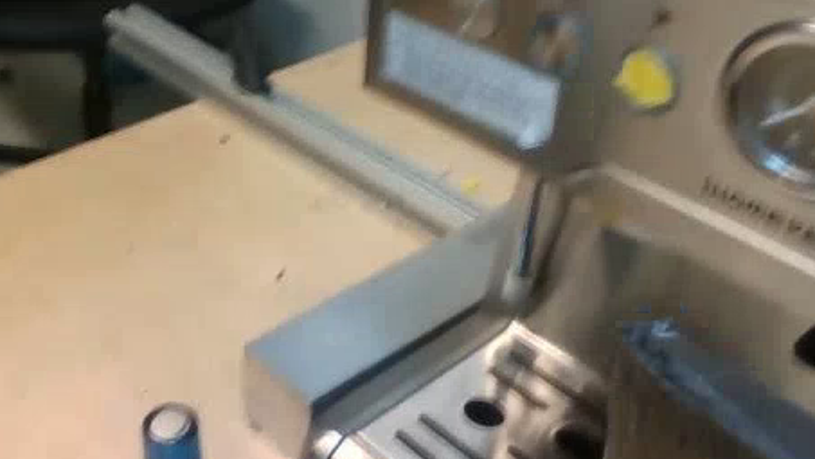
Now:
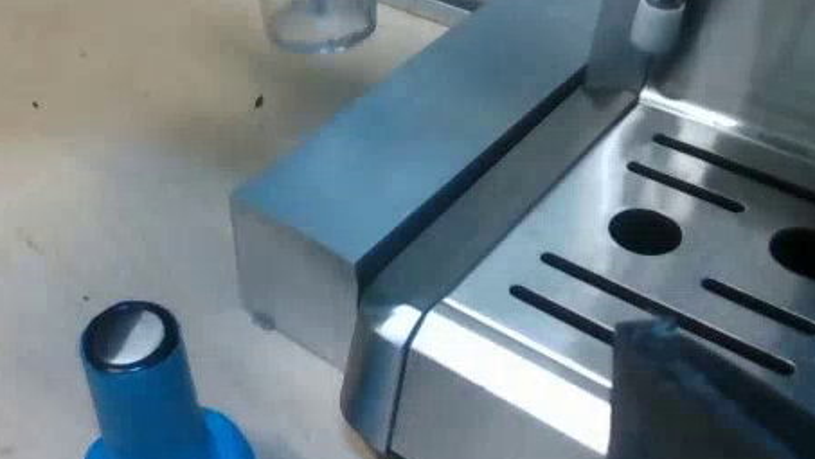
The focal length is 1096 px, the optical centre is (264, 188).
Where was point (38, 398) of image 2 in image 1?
[106, 453]
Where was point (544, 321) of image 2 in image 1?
[410, 455]
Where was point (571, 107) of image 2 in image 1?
[469, 324]
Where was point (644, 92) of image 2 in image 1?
[513, 323]
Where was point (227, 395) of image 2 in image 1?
out of view
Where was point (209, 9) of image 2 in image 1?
[259, 199]
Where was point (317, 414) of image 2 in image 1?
out of view
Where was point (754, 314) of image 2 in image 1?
out of view
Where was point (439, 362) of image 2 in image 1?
out of view
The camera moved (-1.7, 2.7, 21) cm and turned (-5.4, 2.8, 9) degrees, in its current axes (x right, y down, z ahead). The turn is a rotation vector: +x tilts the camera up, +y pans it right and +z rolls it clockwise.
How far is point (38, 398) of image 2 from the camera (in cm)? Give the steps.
Match in image 1: (106, 453)
Lens distortion: small
Corrected for the turn = (106, 453) rotated by (5.4, -2.8, -9) degrees = (90, 373)
Parallax in x = 90 - 38 = 52 px
Pixels from centre = 90 - 264 = -174 px
Depth = (focal length × move right - pixels from centre × move ahead) / parallax = (1096 × (-1.7) - (-174) × 21) / 52 = (-1863.2 - (-3654)) / 52 = 1790.8 / 52 = 34.4 cm
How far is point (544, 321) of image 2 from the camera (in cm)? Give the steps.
Match in image 1: (410, 455)
Lens distortion: small
Corrected for the turn = (410, 455) rotated by (5.4, -2.8, -9) degrees = (385, 326)
Parallax in x = 385 - 544 = -159 px
Pixels from centre = 385 - 264 = 121 px
Depth = (focal length × move right - pixels from centre × move ahead) / parallax = (1096 × (-1.7) - 121 × 21) / (-159) = (-1863.2 - 2541) / (-159) = -4404.2 / (-159) = 27.7 cm
